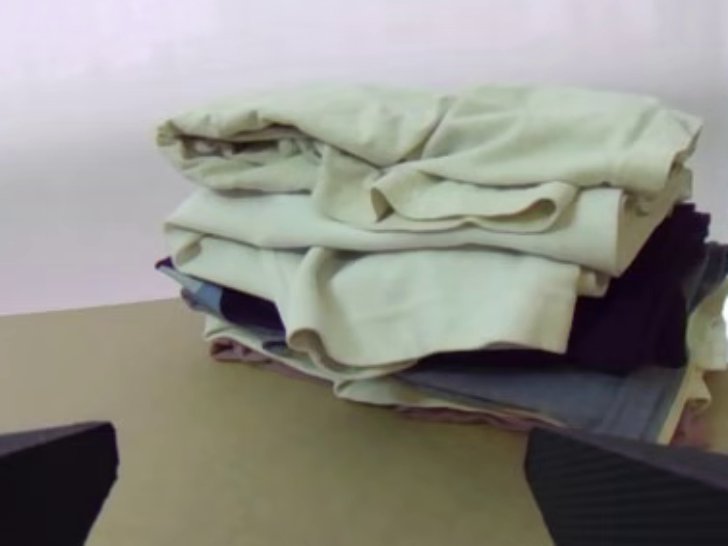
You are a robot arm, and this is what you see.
The surface at column 698, row 435 is at a depth of 11.9 in.
The surface at column 24, row 519 is at a depth of 2.8 in.
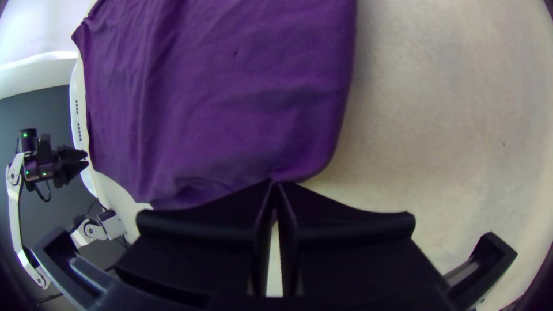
The surface at column 219, row 156 is at a depth of 4.6 in.
The shirt seen at column 231, row 104 is at a depth of 4.4 in.
